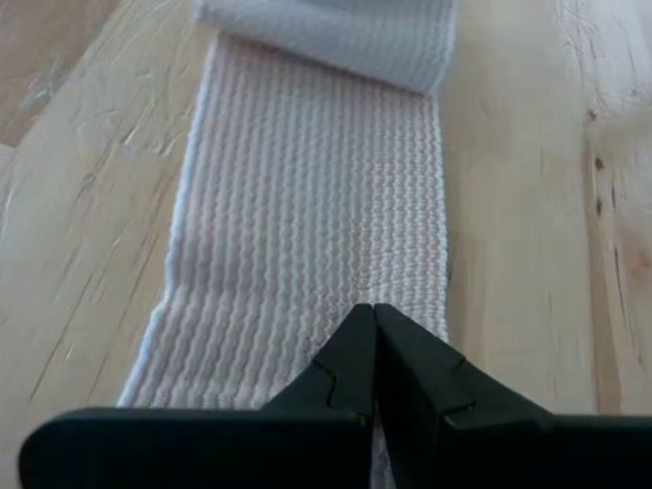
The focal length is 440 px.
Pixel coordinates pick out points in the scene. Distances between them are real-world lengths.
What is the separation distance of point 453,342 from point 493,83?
0.362 feet

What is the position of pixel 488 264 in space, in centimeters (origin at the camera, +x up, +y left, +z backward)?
(-0.6, -4.9, -13.4)

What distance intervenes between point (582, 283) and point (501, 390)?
0.313 feet

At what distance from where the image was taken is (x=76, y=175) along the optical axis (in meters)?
0.11

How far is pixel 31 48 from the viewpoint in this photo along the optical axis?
123mm

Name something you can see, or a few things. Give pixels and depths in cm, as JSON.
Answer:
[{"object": "white woven bandage", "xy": [311, 204], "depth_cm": 12.1}]

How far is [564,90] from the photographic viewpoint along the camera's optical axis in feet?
0.60

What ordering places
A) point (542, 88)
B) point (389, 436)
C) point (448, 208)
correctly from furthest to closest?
1. point (542, 88)
2. point (448, 208)
3. point (389, 436)

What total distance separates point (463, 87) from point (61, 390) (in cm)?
16.0

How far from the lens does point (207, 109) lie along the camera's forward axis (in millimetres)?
126

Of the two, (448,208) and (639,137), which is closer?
(448,208)

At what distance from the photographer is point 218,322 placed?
10.1 cm

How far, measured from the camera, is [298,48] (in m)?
0.14

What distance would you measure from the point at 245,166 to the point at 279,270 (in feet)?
0.10

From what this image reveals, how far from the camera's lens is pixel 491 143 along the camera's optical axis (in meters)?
0.16

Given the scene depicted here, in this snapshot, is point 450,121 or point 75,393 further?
point 450,121

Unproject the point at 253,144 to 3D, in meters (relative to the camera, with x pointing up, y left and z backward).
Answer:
(0.028, 0.021, -0.125)

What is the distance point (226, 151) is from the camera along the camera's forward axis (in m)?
0.12
